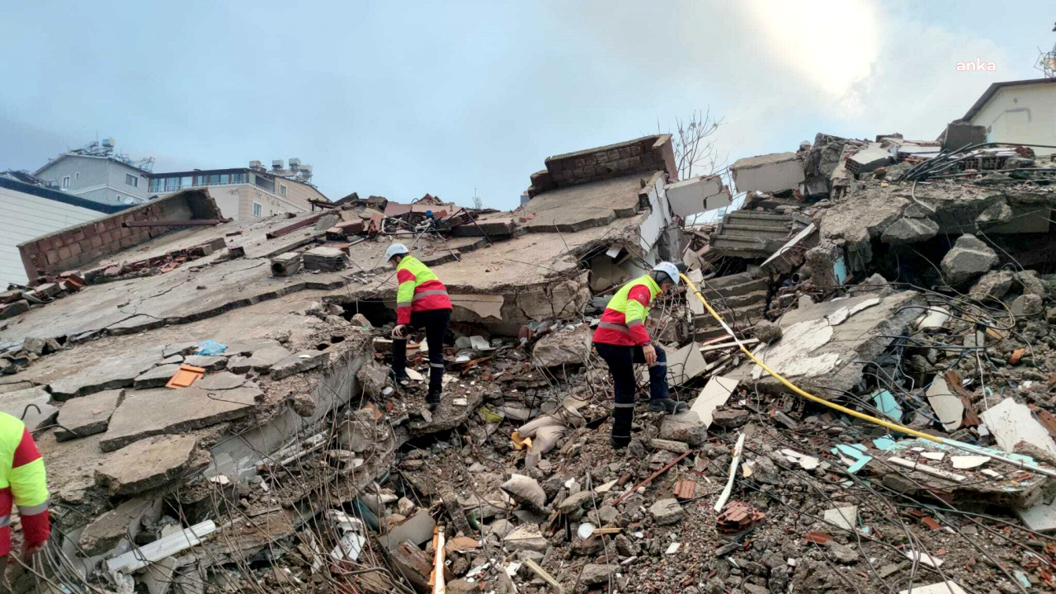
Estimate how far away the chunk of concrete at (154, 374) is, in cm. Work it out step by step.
Opposite edges: (133, 386), (180, 365)
True size: about 39.1 cm
Size in the image = sqrt((180 - 133)^2 + (386 - 365)^2) = 51 px
Focal length: about 590 px
Depth = focal length * true size / size in the image = 590 * 39.1 / 51 = 452.3 cm
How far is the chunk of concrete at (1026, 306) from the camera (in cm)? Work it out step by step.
Opposite edges: (1008, 307), (1043, 307)
True size: about 30.0 cm
Size in the image = 1043 - 1008 = 35 px
Depth = focal length * true size / size in the image = 590 * 30.0 / 35 = 505.7 cm
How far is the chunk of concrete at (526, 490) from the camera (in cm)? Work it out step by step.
Opposite edges: (502, 483), (545, 506)
True size: about 36.2 cm
Size in the image = sqrt((545 - 502)^2 + (506 - 483)^2) = 49 px
Depth = focal length * true size / size in the image = 590 * 36.2 / 49 = 435.9 cm
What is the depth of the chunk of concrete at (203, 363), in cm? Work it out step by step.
Opposite edges: (182, 362), (227, 363)
True size: about 35.3 cm
Size in the image = sqrt((227 - 182)^2 + (363 - 362)^2) = 45 px
Depth = focal length * true size / size in the image = 590 * 35.3 / 45 = 462.8 cm
